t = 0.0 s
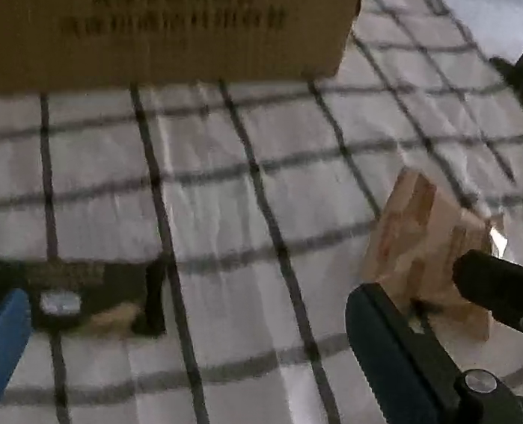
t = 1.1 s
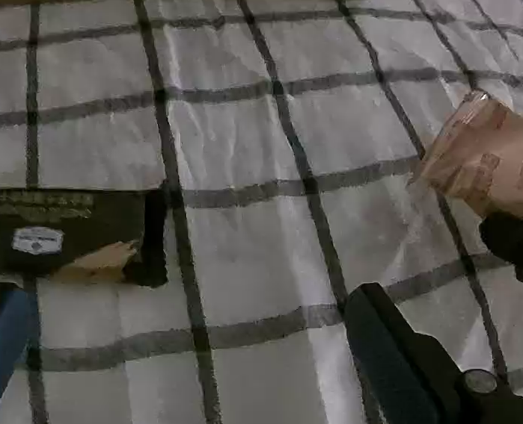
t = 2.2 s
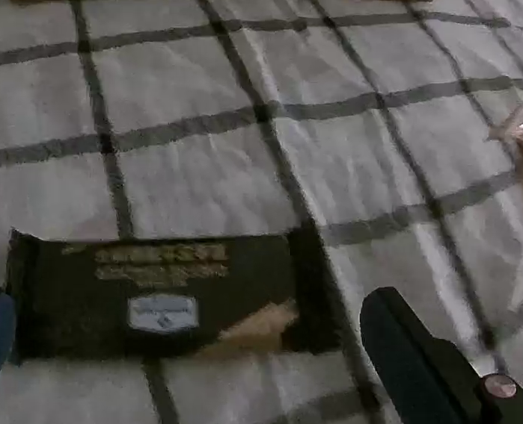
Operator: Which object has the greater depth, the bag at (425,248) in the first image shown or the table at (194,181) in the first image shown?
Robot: the table
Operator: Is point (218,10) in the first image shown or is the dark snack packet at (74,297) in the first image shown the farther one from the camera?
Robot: point (218,10) in the first image shown
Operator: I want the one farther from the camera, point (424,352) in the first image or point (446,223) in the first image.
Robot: point (446,223) in the first image
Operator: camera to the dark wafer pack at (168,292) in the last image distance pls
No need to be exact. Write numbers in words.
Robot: five inches
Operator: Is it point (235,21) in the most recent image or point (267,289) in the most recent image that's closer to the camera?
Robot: point (267,289) in the most recent image
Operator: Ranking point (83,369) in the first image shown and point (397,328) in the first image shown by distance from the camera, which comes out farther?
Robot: point (83,369) in the first image shown
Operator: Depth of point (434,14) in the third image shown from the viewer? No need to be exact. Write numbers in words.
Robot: nine inches
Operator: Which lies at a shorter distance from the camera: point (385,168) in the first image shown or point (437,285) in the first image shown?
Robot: point (437,285) in the first image shown
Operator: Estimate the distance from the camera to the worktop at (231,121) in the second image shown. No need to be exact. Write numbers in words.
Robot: eight inches
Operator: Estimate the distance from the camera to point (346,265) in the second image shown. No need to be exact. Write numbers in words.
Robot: seven inches
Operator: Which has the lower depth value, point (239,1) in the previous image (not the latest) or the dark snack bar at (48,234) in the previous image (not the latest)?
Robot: the dark snack bar at (48,234) in the previous image (not the latest)
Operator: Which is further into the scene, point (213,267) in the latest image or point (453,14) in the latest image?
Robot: point (453,14) in the latest image
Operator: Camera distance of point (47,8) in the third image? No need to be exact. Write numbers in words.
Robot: seven inches
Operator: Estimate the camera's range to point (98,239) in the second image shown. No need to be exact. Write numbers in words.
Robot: six inches
